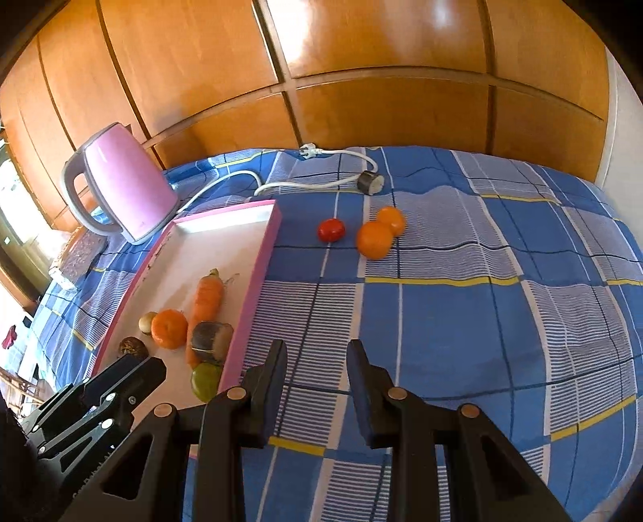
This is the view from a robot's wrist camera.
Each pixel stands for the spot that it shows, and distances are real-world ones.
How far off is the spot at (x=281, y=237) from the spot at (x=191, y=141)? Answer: The distance of the spot at (x=191, y=141) from the spot at (x=281, y=237) is about 39.7 centimetres.
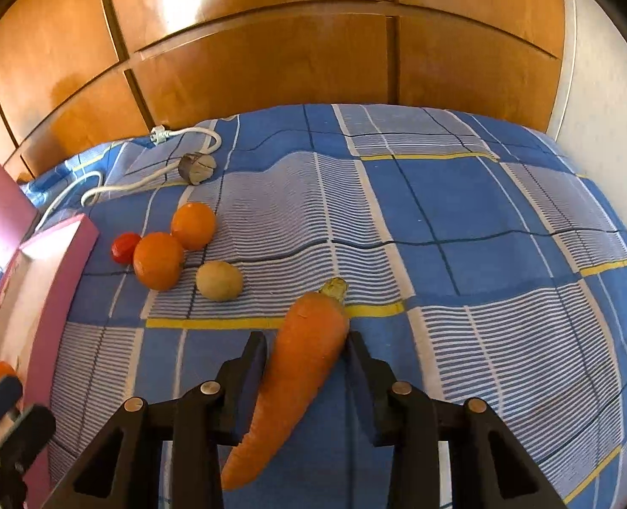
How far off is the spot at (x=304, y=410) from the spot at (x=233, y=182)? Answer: The distance of the spot at (x=233, y=182) from the spot at (x=304, y=410) is about 19.9 centimetres.
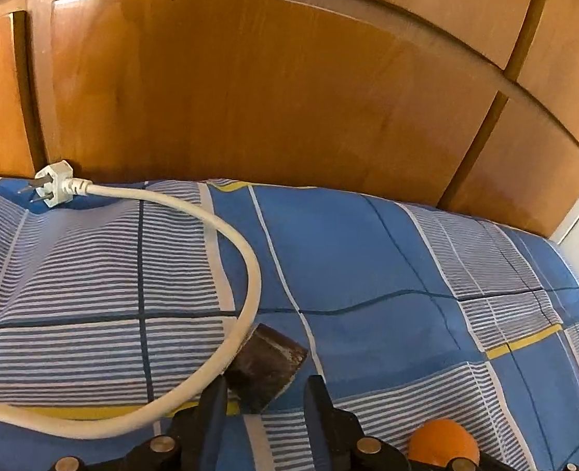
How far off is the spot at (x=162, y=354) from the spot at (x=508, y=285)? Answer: The distance of the spot at (x=508, y=285) from the spot at (x=162, y=354) is about 29.2 centimetres.
